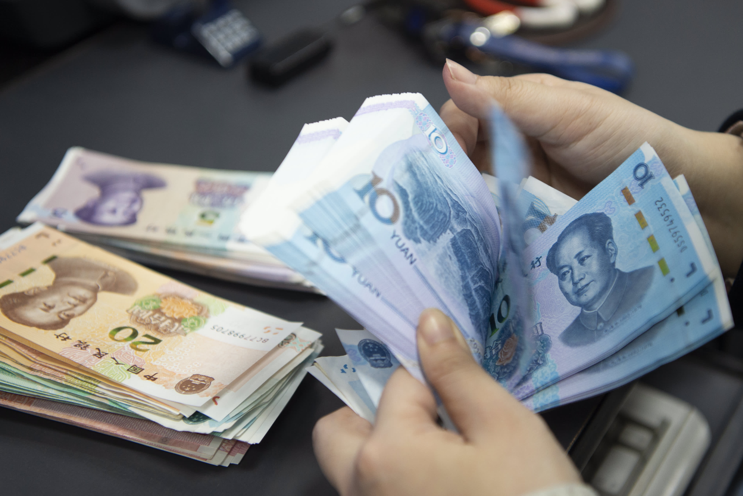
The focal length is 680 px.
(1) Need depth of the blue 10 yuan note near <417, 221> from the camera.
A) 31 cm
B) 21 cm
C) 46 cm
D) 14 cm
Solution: B
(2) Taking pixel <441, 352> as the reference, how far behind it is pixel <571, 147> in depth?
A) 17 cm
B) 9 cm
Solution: B
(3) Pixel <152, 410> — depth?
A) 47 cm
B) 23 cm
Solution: B
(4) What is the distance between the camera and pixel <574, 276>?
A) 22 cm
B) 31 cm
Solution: A
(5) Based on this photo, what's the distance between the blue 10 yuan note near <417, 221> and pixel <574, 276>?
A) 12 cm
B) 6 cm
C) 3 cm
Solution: B
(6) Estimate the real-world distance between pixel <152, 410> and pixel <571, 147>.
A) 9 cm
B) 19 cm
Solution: B
